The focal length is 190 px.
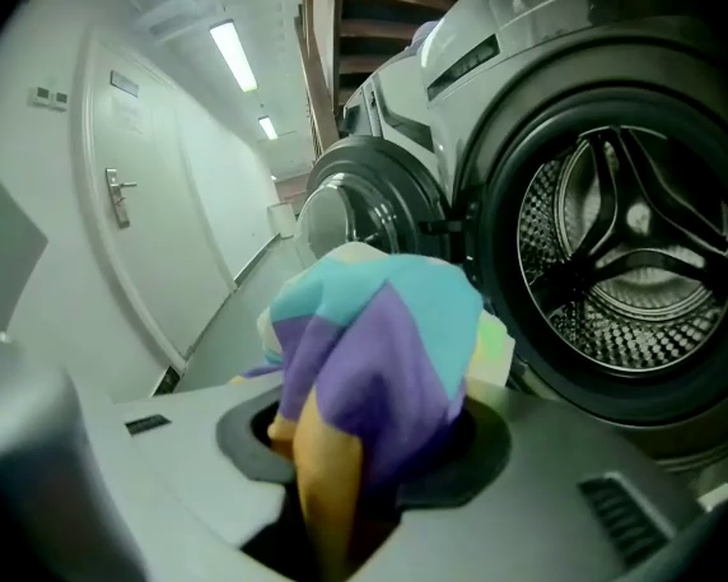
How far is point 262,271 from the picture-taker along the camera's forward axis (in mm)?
2080

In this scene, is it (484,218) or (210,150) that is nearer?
(484,218)

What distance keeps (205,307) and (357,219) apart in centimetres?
145.1

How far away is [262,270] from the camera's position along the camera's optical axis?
6.991ft

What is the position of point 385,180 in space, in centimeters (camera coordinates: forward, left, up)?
(31.4, -3.8, 20.1)

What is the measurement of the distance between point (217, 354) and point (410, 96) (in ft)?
4.836

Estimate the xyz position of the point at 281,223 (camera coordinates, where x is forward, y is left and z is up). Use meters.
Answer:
(3.694, 1.731, 1.392)

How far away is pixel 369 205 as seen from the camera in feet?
1.127

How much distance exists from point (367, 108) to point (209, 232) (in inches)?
65.07

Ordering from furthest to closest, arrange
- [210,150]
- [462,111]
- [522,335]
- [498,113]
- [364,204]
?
[210,150] > [364,204] > [522,335] > [462,111] > [498,113]

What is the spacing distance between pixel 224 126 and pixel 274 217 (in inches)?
76.58

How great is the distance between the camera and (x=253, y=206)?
2.757 meters

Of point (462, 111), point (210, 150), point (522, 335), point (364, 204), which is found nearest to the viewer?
point (462, 111)

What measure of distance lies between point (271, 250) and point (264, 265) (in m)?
0.796

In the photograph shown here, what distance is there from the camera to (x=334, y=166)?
38.0 centimetres

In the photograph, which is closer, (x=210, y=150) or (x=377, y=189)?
(x=377, y=189)

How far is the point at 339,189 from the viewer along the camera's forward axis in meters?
0.360

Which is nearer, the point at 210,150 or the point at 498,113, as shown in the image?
the point at 498,113

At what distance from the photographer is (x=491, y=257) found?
276 millimetres

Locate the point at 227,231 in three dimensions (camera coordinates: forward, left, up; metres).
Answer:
(1.767, 1.491, 0.622)

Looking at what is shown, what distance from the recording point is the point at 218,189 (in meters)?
1.657

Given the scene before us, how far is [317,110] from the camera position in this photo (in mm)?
1117

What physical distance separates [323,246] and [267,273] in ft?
6.173
